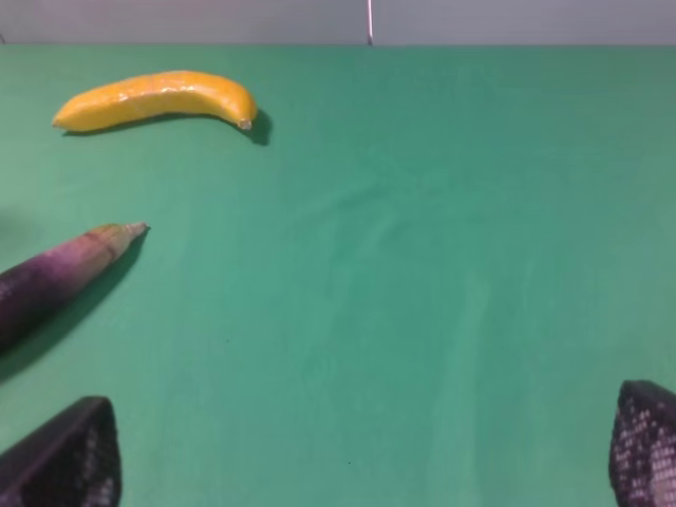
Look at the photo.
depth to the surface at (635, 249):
450 mm
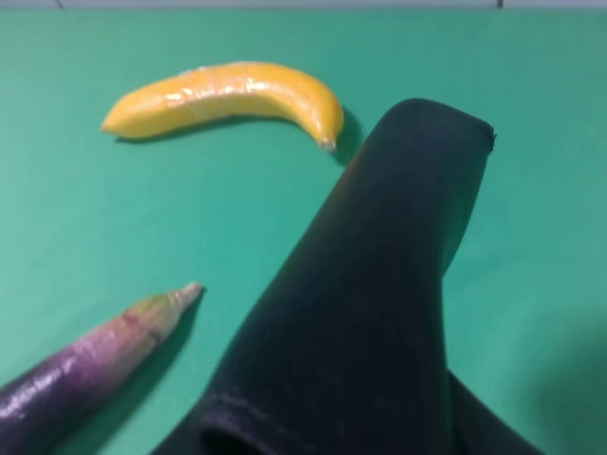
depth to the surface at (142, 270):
371 mm
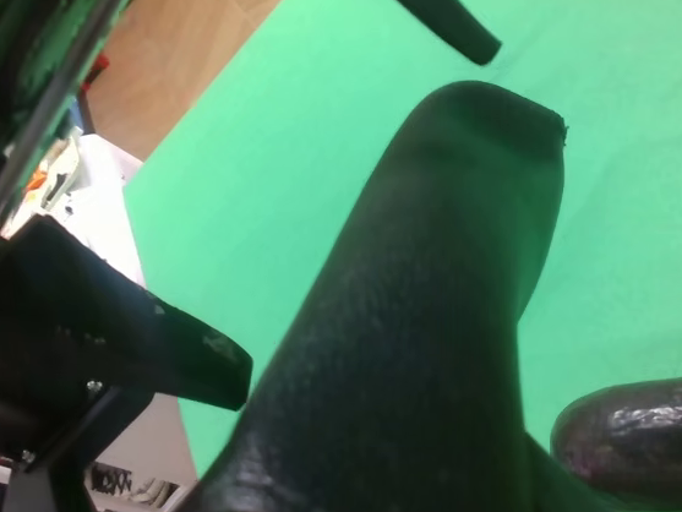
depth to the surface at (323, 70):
557 mm
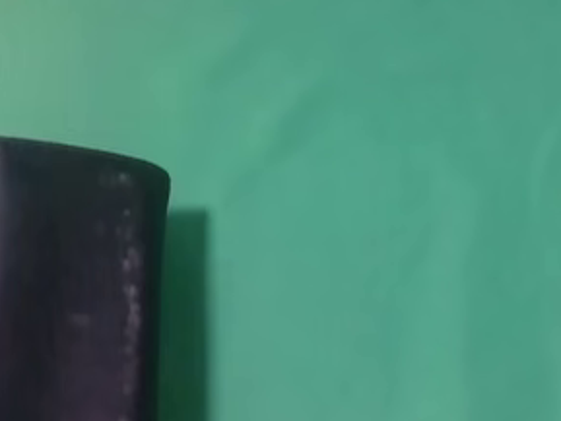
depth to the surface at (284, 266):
427 mm
